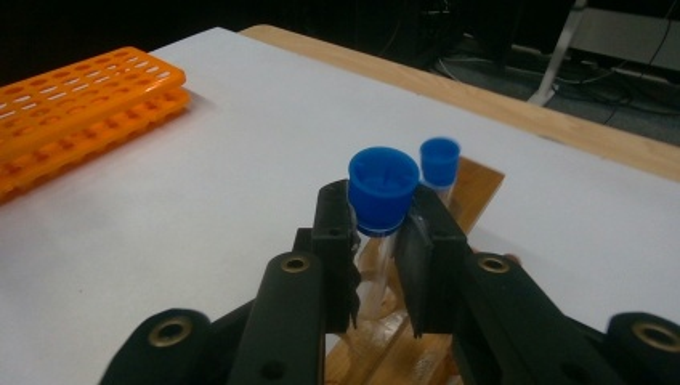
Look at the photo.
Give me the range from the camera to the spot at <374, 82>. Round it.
About 18in.

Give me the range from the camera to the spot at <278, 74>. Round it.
About 19in.

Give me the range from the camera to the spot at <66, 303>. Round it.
About 9in.

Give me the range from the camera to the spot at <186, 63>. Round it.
About 20in.

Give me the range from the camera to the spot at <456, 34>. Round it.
About 76in.

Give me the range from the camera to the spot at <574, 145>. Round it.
About 15in.

